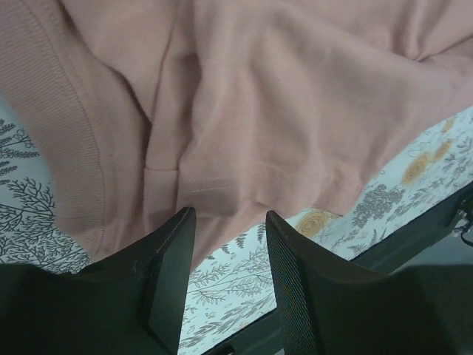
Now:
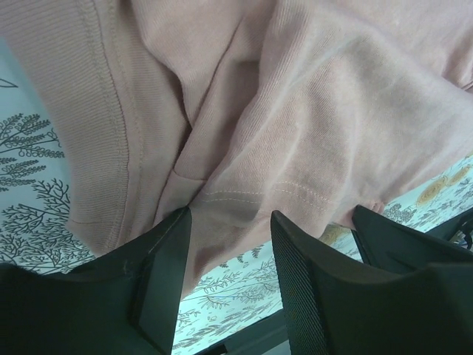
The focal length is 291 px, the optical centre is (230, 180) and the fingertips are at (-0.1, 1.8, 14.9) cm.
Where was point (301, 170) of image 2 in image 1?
[265, 148]
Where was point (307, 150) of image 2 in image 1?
[264, 127]
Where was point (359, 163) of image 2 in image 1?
[324, 138]
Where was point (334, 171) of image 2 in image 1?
[296, 146]
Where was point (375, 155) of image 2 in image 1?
[338, 129]
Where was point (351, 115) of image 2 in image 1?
[298, 89]
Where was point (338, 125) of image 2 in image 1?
[285, 99]
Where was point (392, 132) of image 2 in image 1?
[348, 104]
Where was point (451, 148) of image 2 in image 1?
[413, 116]
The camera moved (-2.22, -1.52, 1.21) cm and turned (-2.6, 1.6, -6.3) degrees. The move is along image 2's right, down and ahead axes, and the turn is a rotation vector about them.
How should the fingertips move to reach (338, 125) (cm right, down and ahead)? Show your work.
In image 1: (285, 99)
Lens distortion: small
With the camera's turn undone = (285, 99) rotated by (2.6, -1.6, 6.3) degrees = (287, 91)
Parallax in x = 287 - 338 = -51 px
Pixels from centre = 287 - 230 = 57 px
Depth = (focal length * move right - pixels from centre * move ahead) / parallax = (291 * (-2.22) - 57 * 1.21) / (-51) = (-646.02 - 68.97) / (-51) = -714.99 / (-51) = 14.0 cm
Right of the camera = (x - centre x) * depth / focal length = (338 - 230) * 14.0 / 291 = 5.2 cm
Down from the camera = (y - centre y) * depth / focal length = (125 - 180) * 14.0 / 291 = -2.6 cm
Offset = (right, down, depth) - fingertips = (5.2, -2.6, 14.0) - (-0.1, 1.8, 14.9) = (5.3, -4.4, -0.9) cm
If I closed now, would that point be between the fingertips? no
